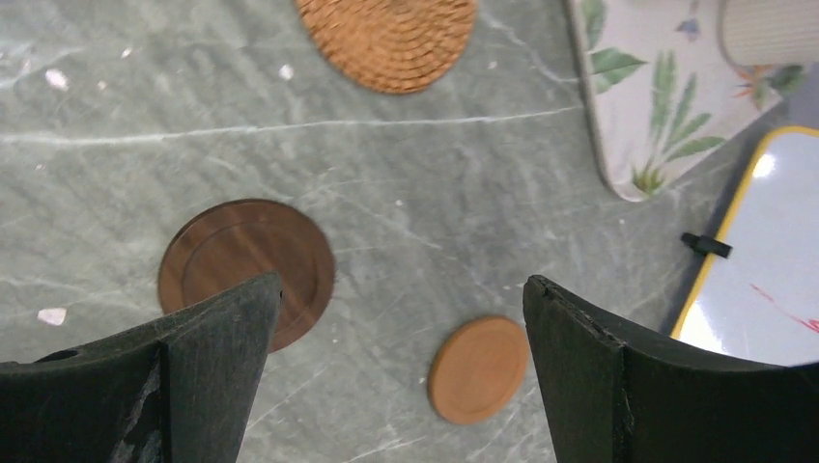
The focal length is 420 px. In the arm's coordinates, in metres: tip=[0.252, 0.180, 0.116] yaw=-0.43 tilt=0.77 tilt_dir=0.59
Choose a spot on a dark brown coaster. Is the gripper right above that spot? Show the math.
Dark brown coaster: at (251, 236)
Spot straight below the gripper: (323, 223)
Offset right in the image ≈ -0.040 m
Offset up in the image ≈ -0.002 m
Image right, in the arm's axes = (cos(yaw), sin(yaw)) = (cos(-0.43), sin(-0.43)) = (0.909, -0.417)
Image up, in the arm's axes = (-sin(yaw), cos(yaw)) = (0.417, 0.909)
Move = offset right × image right + offset up × image up = -0.040 × (0.909, -0.417) + (-0.002) × (0.417, 0.909) = (-0.037, 0.015) m
Target = tip + move = (0.252, 0.180) + (-0.037, 0.015) = (0.215, 0.195) m
Distance to move = √((-0.037)² + 0.015²) = 0.040 m
Lined up (within 0.02 m)? 0.040 ≥ 0.02, so no
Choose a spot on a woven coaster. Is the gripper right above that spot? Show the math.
Woven coaster: at (393, 40)
Spot straight below the gripper: (323, 223)
Offset right in the image ≈ 0.043 m
Offset up in the image ≈ 0.101 m
Image right, in the arm's axes = (cos(yaw), sin(yaw)) = (cos(-0.43), sin(-0.43)) = (0.909, -0.417)
Image up, in the arm's axes = (-sin(yaw), cos(yaw)) = (0.417, 0.909)
Move = offset right × image right + offset up × image up = 0.043 × (0.909, -0.417) + 0.101 × (0.417, 0.909) = (0.081, 0.074) m
Target = tip + move = (0.252, 0.180) + (0.081, 0.074) = (0.333, 0.254) m
Distance to move = √(0.081² + 0.074²) = 0.110 m
Lined up (within 0.02 m)? 0.110 ≥ 0.02, so no
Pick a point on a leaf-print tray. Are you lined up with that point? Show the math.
Leaf-print tray: at (675, 100)
Spot straight below the gripper: (323, 223)
Offset right in the image ≈ 0.305 m
Offset up in the image ≈ 0.077 m
Image right, in the arm's axes = (cos(yaw), sin(yaw)) = (cos(-0.43), sin(-0.43)) = (0.909, -0.417)
Image up, in the arm's axes = (-sin(yaw), cos(yaw)) = (0.417, 0.909)
Move = offset right × image right + offset up × image up = 0.305 × (0.909, -0.417) + 0.077 × (0.417, 0.909) = (0.309, -0.057) m
Target = tip + move = (0.252, 0.180) + (0.309, -0.057) = (0.561, 0.123) m
Distance to move = √(0.309² + (-0.057)²) = 0.314 m
Lined up (within 0.02 m)? 0.314 ≥ 0.02, so no
